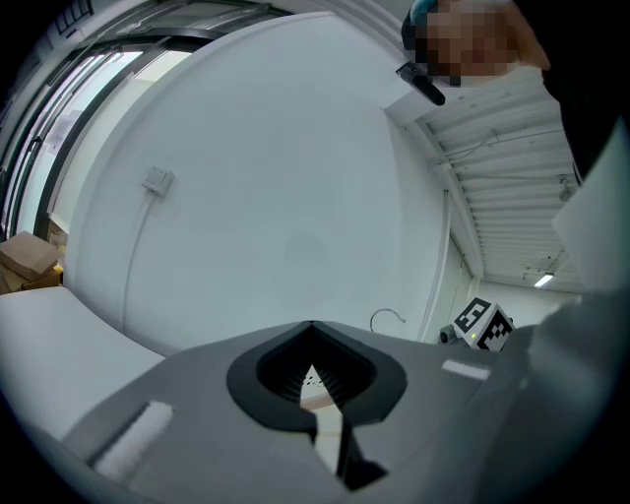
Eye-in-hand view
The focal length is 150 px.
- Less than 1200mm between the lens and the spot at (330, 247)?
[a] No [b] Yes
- b
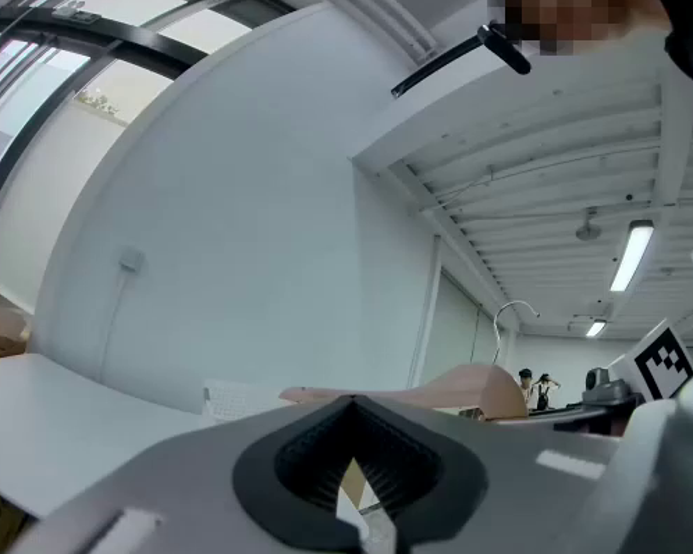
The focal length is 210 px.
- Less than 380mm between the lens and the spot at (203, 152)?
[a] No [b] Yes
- a
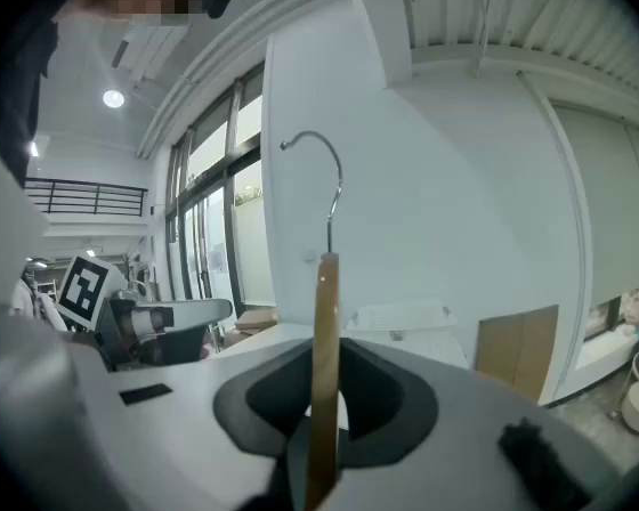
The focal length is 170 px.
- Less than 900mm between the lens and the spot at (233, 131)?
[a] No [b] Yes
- a
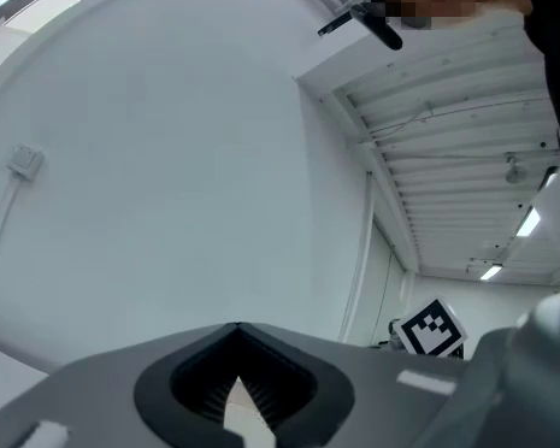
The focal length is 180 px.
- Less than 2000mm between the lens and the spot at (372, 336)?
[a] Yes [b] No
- b
